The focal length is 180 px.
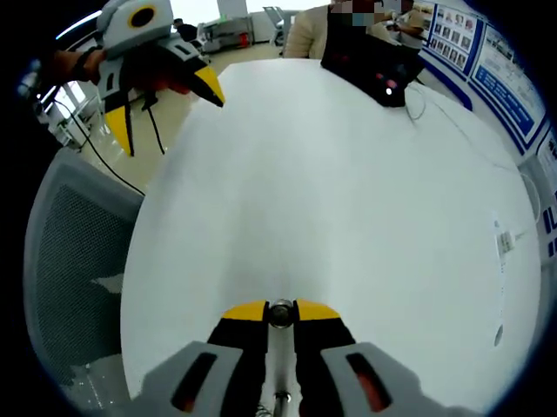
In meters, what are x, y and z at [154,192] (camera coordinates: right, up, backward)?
(-0.173, 0.031, -0.205)

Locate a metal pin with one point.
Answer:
(280,313)

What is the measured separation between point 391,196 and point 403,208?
0.068 feet

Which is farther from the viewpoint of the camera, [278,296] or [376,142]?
[376,142]

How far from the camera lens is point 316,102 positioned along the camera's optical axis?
0.867 feet

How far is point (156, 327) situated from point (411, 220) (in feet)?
1.01

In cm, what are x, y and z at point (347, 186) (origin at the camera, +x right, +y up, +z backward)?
(7.3, 3.2, -19.3)

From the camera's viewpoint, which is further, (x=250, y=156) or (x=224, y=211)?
(x=250, y=156)

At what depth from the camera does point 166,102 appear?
6.043ft

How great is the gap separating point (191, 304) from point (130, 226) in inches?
6.47

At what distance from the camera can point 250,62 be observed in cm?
37.7

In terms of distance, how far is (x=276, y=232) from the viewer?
0.17 m

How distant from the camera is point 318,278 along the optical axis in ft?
0.51

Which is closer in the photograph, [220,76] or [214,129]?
[214,129]

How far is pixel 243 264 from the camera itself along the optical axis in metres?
0.16

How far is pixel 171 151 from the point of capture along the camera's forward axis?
0.23m

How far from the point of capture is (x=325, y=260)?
16.2cm

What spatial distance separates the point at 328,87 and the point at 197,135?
261mm
